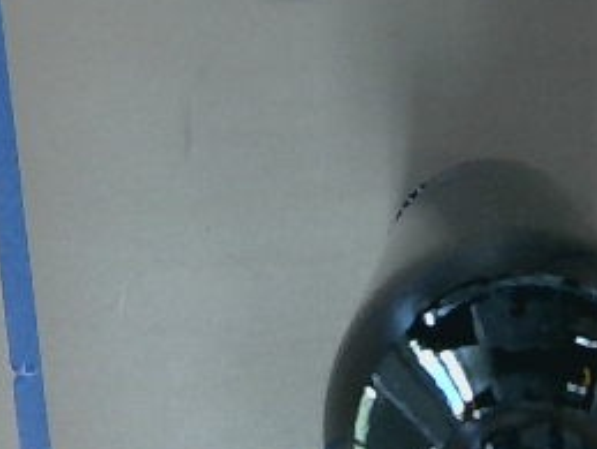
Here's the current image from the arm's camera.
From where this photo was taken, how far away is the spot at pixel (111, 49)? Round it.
Maybe 34 cm.
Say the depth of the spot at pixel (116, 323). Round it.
Estimated at 36 cm.
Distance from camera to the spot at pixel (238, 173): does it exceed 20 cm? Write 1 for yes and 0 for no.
1
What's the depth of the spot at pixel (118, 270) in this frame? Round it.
Estimated at 36 cm.
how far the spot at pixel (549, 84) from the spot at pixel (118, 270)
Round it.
I get 15 cm.
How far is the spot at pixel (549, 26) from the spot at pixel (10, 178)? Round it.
I get 18 cm.
